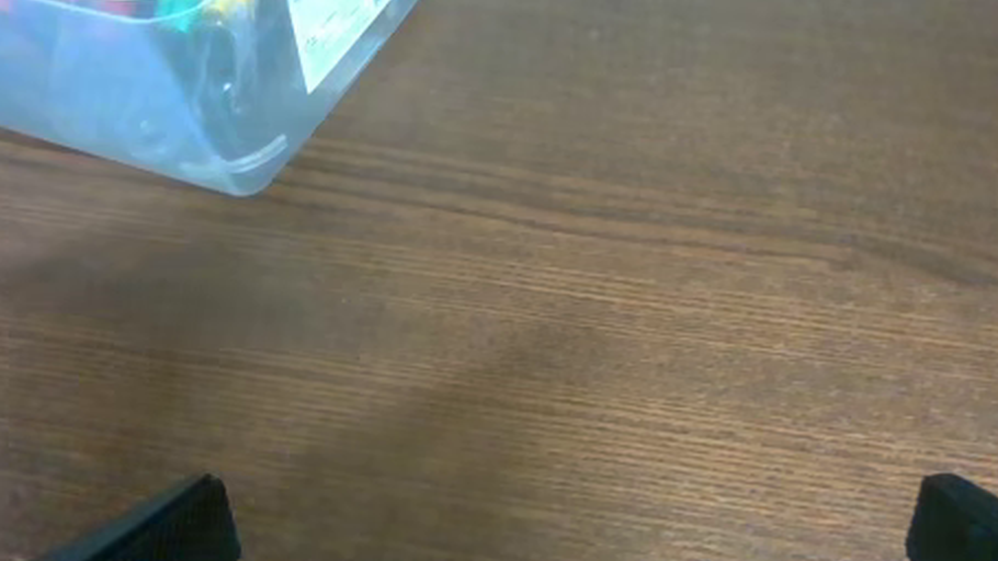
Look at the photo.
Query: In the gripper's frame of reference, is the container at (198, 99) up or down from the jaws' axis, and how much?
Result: 2.3 cm up.
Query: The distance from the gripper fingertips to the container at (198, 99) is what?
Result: 18.4 cm.
